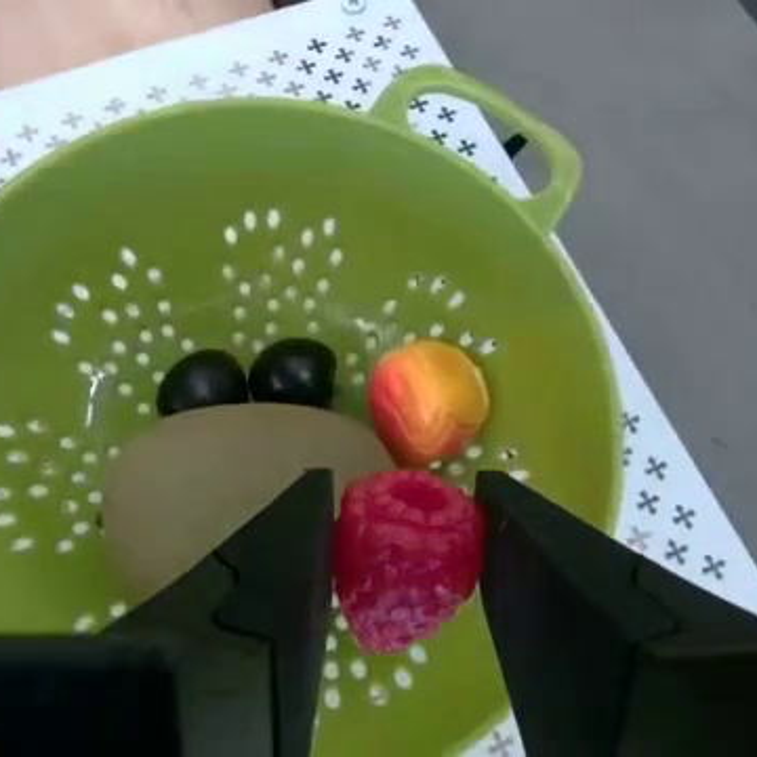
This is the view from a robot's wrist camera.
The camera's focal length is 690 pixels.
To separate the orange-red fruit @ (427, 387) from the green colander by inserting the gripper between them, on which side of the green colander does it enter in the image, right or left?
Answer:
right
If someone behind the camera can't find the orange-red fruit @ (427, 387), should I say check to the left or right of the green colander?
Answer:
right
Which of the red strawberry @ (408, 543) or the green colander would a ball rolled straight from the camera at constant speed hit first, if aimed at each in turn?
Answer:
the red strawberry
